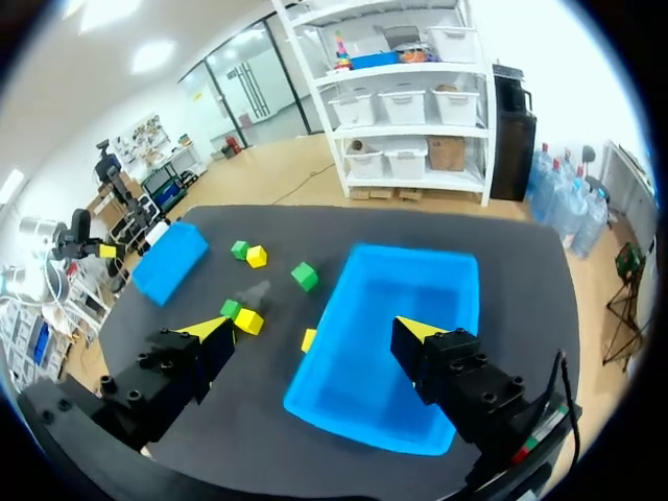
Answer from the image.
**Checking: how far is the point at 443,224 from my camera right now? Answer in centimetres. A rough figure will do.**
37

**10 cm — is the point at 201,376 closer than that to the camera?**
yep

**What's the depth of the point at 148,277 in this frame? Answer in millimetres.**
517

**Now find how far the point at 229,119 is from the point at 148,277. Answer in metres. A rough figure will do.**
4.28

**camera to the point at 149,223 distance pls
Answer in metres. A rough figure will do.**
2.79

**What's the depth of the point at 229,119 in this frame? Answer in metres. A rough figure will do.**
3.66

